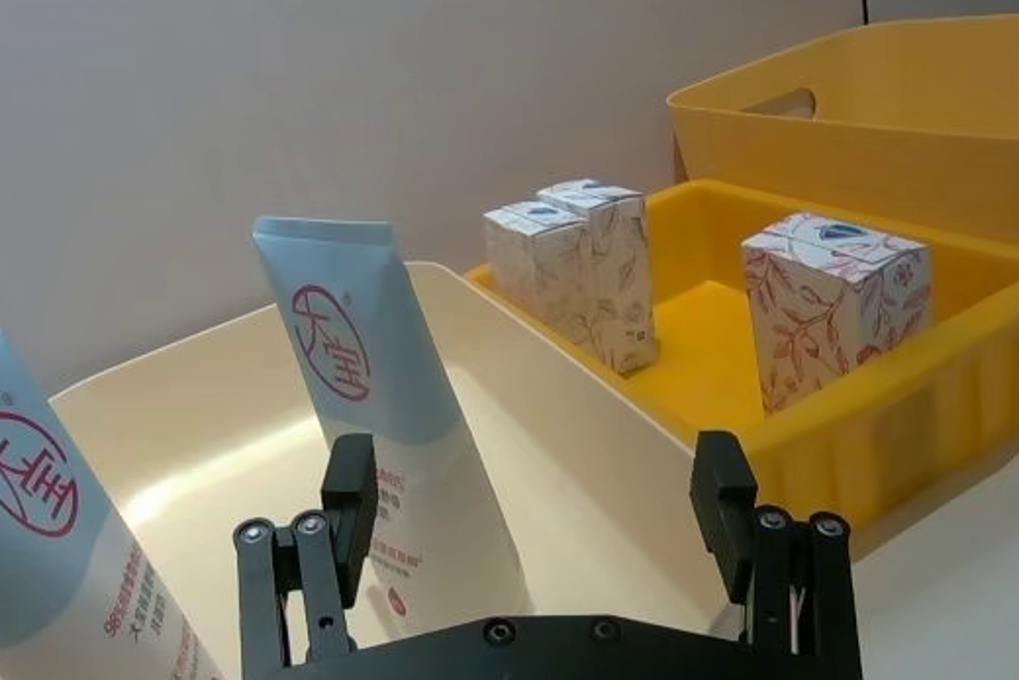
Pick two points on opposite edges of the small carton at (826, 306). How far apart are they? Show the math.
Physical size ≈ 6.7 cm
Edge pixels: (752, 317), (929, 292)
Size in pixels = √((929 − 752)² + (317 − 292)²) = 179 px
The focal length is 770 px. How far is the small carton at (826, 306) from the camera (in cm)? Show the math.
Depth = focal length × physical size / size in pixels = 770 × 6.7 / 179 = 28.8 cm
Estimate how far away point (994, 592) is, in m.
0.258
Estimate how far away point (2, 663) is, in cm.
19.0
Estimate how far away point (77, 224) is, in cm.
41.2
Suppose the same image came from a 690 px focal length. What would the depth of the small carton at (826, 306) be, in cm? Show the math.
Depth = focal length × physical size / size in pixels = 690 × 6.7 / 179 = 25.8 cm
